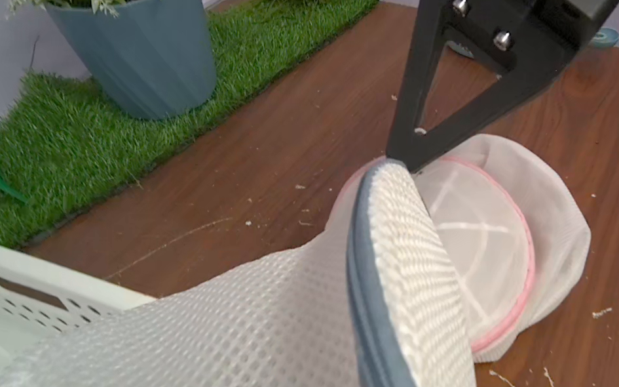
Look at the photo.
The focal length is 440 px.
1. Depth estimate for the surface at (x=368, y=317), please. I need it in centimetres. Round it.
Depth: 8 cm.
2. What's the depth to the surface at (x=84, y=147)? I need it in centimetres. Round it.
Its depth is about 50 cm.
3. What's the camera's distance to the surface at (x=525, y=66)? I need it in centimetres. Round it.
Its depth is about 16 cm.
